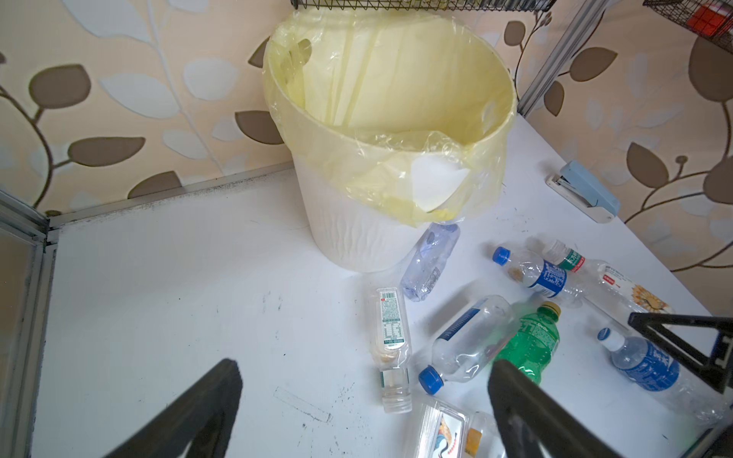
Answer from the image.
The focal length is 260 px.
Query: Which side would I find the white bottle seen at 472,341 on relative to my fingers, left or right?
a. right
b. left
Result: a
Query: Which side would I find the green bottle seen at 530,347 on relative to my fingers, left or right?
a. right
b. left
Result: a
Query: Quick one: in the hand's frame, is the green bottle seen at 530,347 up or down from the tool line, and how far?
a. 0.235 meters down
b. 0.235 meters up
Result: a
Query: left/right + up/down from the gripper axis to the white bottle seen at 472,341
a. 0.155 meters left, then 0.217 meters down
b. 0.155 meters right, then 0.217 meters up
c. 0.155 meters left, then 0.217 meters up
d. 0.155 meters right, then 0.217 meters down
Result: d
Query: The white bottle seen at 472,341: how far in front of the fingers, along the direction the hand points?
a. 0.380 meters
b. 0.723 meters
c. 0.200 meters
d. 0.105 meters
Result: c
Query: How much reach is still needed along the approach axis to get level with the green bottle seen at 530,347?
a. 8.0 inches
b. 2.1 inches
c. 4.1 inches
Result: a
